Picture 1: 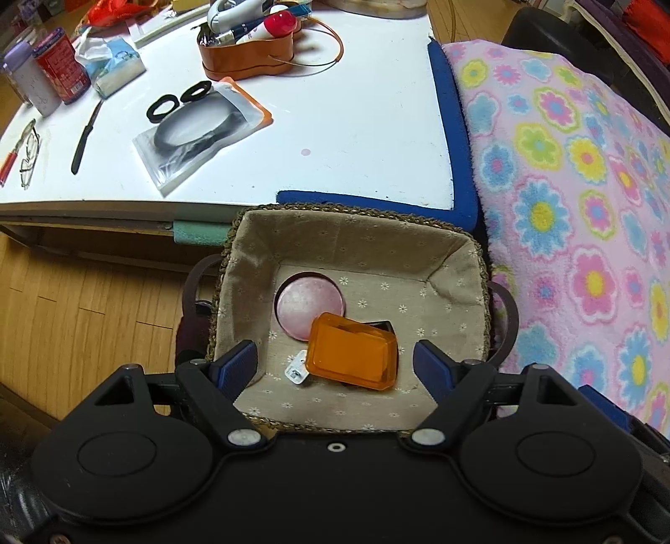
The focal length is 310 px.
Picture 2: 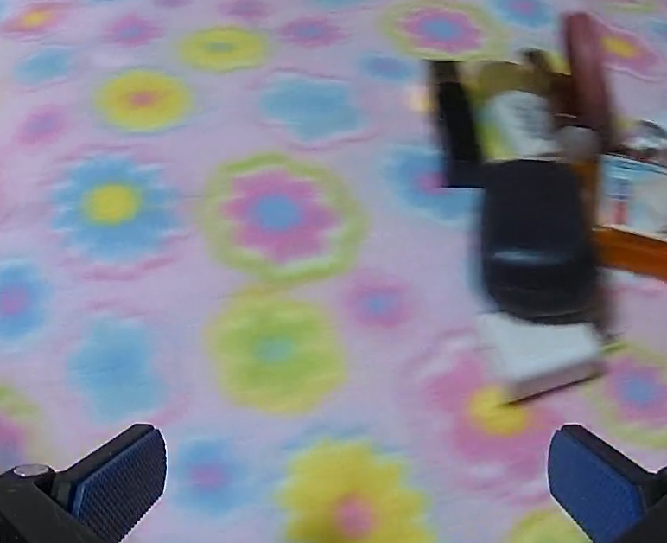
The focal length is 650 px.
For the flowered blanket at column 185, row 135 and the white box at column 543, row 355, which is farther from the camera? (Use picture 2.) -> The flowered blanket is farther.
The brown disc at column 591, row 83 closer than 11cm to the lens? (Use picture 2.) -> No.
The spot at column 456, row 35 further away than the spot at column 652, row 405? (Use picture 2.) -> Yes.
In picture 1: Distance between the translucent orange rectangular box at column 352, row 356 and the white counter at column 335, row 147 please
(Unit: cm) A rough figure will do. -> approx 23cm
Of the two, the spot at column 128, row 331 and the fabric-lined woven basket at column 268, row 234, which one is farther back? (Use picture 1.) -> That's the spot at column 128, row 331.
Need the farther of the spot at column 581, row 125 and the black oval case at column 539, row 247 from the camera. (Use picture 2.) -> It's the spot at column 581, row 125.
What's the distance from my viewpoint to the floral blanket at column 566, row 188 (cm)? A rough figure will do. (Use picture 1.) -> About 25cm.
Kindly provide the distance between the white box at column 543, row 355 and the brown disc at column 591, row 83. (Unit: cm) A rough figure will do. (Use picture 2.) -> Somewhere around 13cm.
